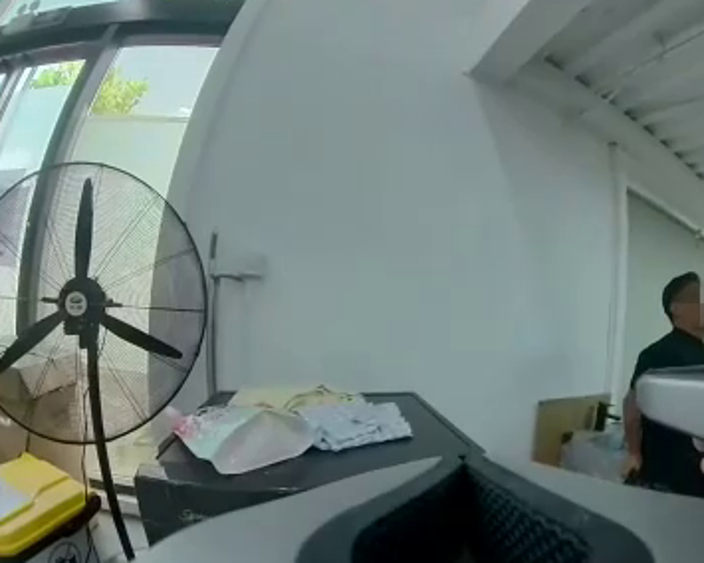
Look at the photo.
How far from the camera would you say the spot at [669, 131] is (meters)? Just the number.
1.31
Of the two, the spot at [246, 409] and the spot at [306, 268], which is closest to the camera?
spot at [246, 409]
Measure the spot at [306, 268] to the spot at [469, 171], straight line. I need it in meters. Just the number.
0.83
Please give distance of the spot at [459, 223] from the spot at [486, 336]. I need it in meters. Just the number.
0.53
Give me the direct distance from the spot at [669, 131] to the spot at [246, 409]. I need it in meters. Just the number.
2.91
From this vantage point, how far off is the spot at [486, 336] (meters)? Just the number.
1.24
